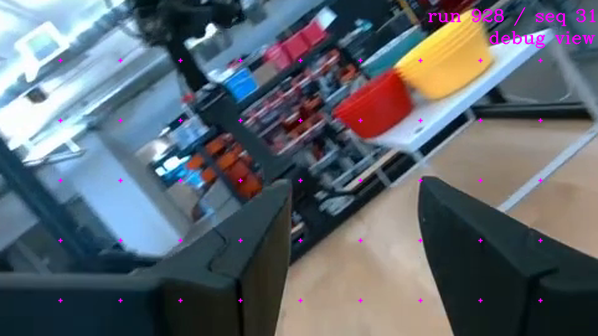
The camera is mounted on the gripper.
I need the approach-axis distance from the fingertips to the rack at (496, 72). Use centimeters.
Ignoring sideways offset, the rack at (496, 72) is ahead of the fingertips along the tool axis by 35.5 centimetres.

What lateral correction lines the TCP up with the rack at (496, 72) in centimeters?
The side offset from the fingertips to the rack at (496, 72) works out to 19.8 centimetres to the right.

